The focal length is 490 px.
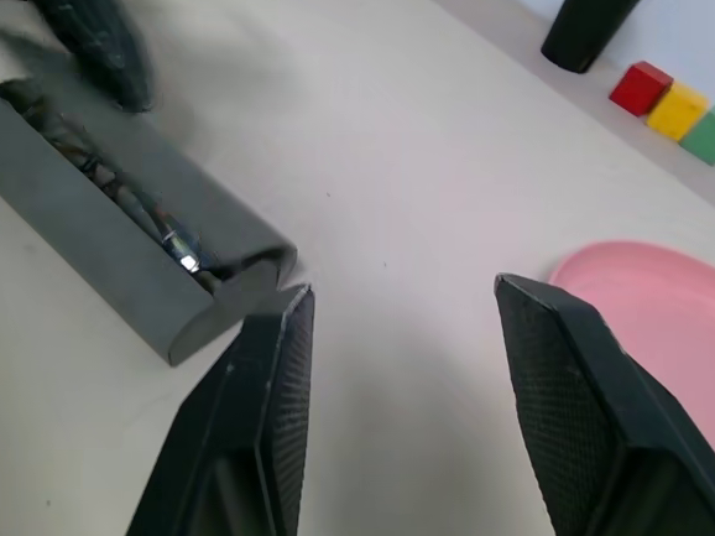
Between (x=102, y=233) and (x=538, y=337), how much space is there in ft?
0.548

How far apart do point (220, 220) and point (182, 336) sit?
0.052 meters

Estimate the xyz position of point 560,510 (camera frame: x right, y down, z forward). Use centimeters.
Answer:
(3.0, 3.6, 7.1)

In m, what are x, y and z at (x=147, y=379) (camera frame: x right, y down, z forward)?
(-0.075, 0.040, 0.174)

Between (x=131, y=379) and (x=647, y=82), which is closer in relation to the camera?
(x=131, y=379)

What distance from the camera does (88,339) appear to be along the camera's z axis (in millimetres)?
178

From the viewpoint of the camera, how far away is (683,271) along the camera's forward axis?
30.5cm

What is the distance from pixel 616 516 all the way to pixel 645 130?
545 mm

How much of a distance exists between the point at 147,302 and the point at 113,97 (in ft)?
0.357

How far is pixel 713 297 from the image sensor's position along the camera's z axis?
0.989 feet

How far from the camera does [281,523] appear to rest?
0.221 ft

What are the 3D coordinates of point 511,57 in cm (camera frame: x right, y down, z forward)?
(16.9, -23.1, 53.6)

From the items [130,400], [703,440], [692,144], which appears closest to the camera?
[703,440]

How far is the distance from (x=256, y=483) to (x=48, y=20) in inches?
9.04

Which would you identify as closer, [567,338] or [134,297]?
[567,338]

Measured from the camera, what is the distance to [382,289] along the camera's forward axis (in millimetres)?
234

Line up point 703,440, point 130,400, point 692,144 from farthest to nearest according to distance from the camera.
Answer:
point 692,144, point 130,400, point 703,440

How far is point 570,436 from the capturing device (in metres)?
0.067

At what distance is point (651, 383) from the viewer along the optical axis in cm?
6.3

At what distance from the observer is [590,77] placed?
1.872 feet

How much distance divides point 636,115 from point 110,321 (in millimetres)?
547

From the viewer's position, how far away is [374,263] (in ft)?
0.804

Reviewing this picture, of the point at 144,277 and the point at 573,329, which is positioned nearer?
the point at 573,329
